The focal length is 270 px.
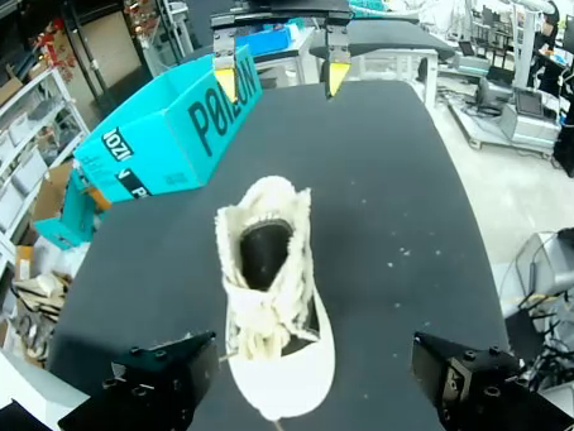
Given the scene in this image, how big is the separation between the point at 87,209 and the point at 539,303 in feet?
7.87

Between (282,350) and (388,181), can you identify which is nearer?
(282,350)

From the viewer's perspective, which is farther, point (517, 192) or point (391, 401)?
point (517, 192)

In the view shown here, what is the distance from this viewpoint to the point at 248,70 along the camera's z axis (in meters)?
0.60

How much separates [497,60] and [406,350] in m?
3.75

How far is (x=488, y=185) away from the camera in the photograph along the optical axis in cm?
120.5

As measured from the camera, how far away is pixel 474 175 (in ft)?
4.19

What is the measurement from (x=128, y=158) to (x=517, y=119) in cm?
199.2

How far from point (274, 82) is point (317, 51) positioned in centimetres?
62.4

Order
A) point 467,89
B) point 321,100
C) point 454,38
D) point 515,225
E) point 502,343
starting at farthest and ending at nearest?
point 454,38 > point 467,89 > point 515,225 > point 321,100 > point 502,343

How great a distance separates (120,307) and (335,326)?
30.5cm

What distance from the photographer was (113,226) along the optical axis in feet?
1.50

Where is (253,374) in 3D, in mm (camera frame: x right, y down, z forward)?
(-29, 123, 181)

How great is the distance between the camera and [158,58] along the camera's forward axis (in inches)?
125.32

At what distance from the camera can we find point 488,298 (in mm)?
212

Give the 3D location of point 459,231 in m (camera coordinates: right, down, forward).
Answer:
(0.208, 0.015, 0.275)

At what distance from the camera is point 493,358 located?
0.177 feet

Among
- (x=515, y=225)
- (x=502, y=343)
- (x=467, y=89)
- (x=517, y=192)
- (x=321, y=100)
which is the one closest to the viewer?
(x=502, y=343)

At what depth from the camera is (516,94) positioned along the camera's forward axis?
1131 mm

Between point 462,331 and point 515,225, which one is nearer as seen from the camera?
point 462,331

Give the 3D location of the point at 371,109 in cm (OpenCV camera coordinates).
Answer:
(17.1, -22.9, 51.5)

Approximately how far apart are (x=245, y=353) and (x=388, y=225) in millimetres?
219

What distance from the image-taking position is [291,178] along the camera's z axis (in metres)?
0.40
